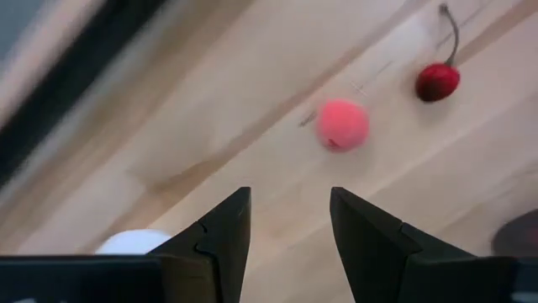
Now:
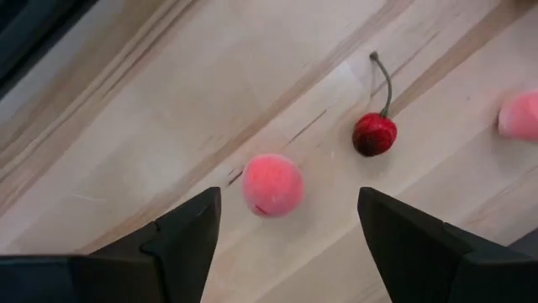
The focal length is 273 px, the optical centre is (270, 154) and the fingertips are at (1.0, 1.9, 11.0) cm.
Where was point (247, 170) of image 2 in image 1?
[321, 111]
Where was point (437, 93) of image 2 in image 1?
[506, 42]
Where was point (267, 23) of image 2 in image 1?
out of view
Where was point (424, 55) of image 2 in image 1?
[497, 4]
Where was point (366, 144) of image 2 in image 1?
[429, 90]
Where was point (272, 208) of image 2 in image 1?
[344, 142]
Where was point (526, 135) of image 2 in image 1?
out of view
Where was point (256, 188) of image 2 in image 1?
[331, 125]
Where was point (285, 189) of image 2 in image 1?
[355, 127]
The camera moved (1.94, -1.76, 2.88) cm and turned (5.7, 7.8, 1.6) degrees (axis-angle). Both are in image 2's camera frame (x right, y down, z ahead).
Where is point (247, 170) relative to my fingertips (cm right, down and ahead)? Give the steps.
Same point in image 1: (321, 111)
Lens distortion: small
Without the rotation = (321, 111) rotated by (-5.7, -7.8, -1.6) degrees = (282, 138)
Shift in x = 282 − 247 = 35 px
Pixels from centre = 282 − 270 = 12 px
Depth = (focal length × move right − pixels from centre × move ahead) ÷ shift = (273 × 1.94 − 12 × 2.88) ÷ 35 = (529.62 − 34.56) ÷ 35 = 495.06 ÷ 35 = 14.1 cm
Right of the camera = (x − centre x) × depth ÷ focal length = (247 − 270) × 14.1 ÷ 273 = -1.2 cm
Down from the camera = (y − centre y) × depth ÷ focal length = (170 − 154) × 14.1 ÷ 273 = 0.8 cm
Offset = (right, down, depth) − fingertips = (-1.2, 0.8, 14.1) − (1.0, 1.9, 11.0) = (-2.2, -1.1, 3.1) cm
Between the fingers? no
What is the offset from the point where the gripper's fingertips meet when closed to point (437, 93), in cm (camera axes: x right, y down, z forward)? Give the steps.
Same point in image 1: (506, 42)
Lens distortion: small
Without the rotation = (506, 42) rotated by (-5.7, -7.8, -1.6) degrees = (439, 76)
Shift in y = 76 − 93 = -17 px
Pixels from centre = 76 − 154 = -78 px
Depth = (focal length × move down − pixels from centre × move ahead) ÷ shift = (273 × (-1.76) − (-78) × 2.88) ÷ (-17) = (-480.48 − (-224.64)) ÷ (-17) = -255.84 ÷ (-17) = 15.0 cm
Right of the camera = (x − centre x) × depth ÷ focal length = (437 − 270) × 15.0 ÷ 273 = 9.2 cm
Down from the camera = (y − centre y) × depth ÷ focal length = (93 − 154) × 15.0 ÷ 273 = -3.4 cm
Offset = (right, down, depth) − fingertips = (9.2, -3.4, 15.0) − (1.0, 1.9, 11.0) = (8.2, -5.3, 4.0) cm
Between the fingers? no
